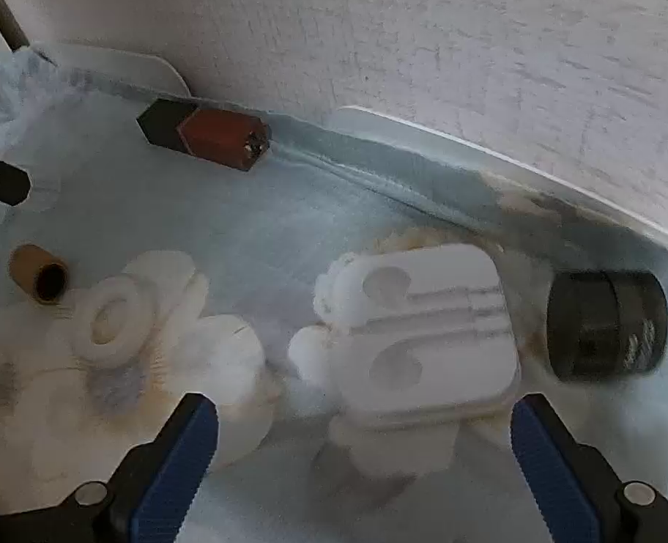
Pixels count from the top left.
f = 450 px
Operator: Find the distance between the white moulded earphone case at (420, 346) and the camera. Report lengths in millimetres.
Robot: 147 millimetres
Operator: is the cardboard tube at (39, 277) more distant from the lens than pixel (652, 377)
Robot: Yes
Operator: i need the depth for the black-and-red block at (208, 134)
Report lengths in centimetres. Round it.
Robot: 21 centimetres
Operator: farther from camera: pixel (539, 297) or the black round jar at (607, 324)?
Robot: Pixel (539, 297)
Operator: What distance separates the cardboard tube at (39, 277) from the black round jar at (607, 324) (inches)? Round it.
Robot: 9 inches
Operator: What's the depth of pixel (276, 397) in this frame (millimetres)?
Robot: 149 millimetres
